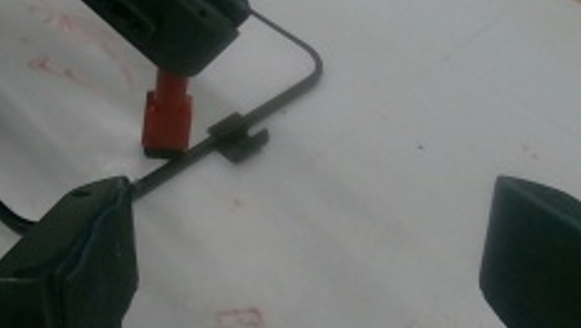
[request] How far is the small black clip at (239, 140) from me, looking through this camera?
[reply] 21.4 centimeters
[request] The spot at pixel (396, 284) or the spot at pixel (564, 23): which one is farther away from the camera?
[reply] The spot at pixel (564, 23)
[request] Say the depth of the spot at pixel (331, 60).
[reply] 27.1 centimeters
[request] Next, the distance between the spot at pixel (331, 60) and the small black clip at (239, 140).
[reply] 8.2 centimeters
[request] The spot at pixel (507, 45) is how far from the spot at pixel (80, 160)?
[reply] 24.9 centimeters
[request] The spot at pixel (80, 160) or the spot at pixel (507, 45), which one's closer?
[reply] The spot at pixel (80, 160)
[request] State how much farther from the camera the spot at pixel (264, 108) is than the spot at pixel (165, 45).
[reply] 8.0 centimeters
